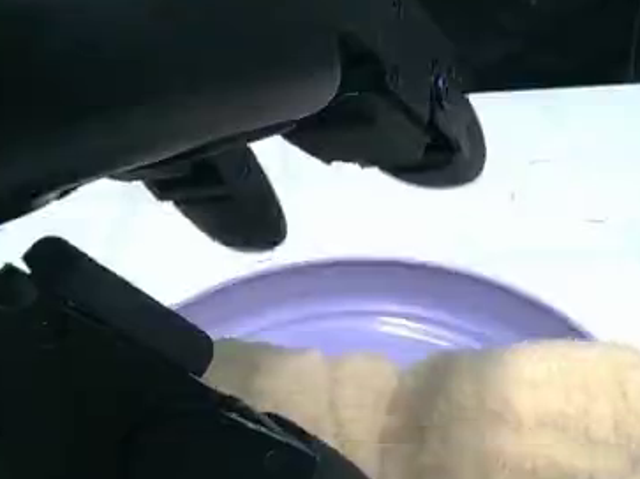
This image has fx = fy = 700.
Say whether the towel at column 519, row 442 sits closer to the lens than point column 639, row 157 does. Yep
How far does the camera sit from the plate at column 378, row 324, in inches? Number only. 11.3
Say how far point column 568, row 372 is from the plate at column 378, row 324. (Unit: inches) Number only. 4.4
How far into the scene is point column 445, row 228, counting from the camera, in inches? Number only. 14.3
